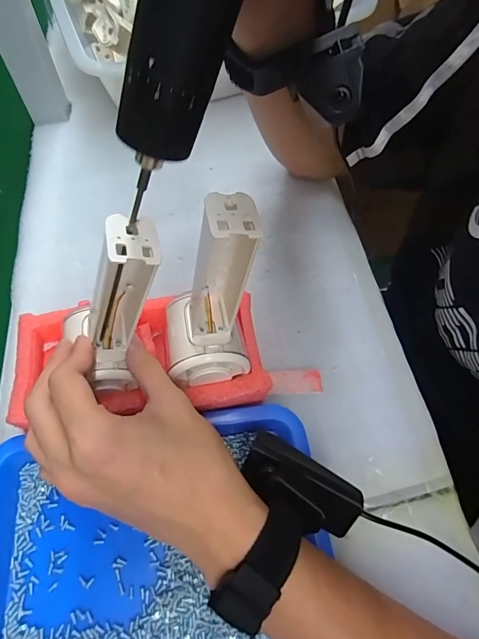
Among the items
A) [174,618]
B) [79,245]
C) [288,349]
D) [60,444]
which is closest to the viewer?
[60,444]

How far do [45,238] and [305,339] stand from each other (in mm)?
270

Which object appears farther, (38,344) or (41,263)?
(41,263)

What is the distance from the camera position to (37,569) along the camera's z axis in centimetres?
25.7

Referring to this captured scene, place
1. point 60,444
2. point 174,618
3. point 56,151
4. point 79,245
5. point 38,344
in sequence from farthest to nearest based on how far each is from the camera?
point 56,151
point 79,245
point 38,344
point 174,618
point 60,444

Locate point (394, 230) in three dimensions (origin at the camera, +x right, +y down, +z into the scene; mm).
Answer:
(145, -87, 374)

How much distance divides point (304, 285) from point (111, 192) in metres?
0.23

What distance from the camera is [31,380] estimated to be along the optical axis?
0.884 ft

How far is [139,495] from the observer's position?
19.6 cm

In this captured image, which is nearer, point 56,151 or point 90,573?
point 90,573

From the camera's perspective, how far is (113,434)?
193 mm

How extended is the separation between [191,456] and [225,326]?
0.293 feet

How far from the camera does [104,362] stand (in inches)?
9.93

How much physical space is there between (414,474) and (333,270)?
17.7 centimetres

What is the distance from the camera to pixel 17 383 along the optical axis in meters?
0.27

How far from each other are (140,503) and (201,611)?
107 mm

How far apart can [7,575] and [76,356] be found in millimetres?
154

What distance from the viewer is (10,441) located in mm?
268

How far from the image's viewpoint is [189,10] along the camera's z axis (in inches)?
4.82

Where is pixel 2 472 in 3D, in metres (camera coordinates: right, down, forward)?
(-0.163, 0.103, 0.264)

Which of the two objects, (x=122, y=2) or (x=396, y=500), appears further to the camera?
(x=122, y=2)

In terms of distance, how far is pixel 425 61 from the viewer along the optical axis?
26.5cm

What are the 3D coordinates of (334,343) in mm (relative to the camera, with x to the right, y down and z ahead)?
(79, 18, 339)
